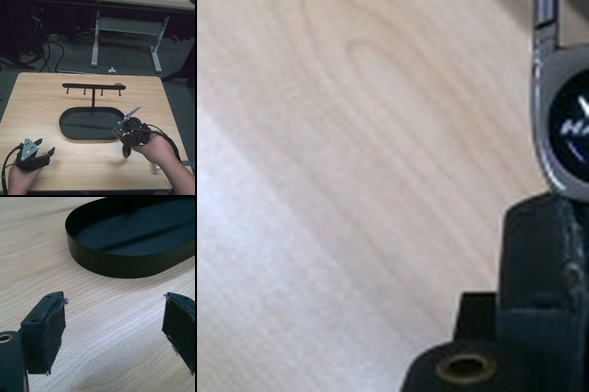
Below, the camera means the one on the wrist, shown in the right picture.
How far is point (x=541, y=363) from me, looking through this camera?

7.5 cm

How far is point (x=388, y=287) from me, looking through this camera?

21.7 cm

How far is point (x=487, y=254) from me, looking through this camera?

21.2 cm

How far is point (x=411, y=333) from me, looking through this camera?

21.4 cm

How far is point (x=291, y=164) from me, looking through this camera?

22.6 cm

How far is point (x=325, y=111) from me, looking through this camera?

22.6 cm

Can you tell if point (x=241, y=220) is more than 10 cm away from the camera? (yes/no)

Yes

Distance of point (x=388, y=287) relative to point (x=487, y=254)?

3.1 cm

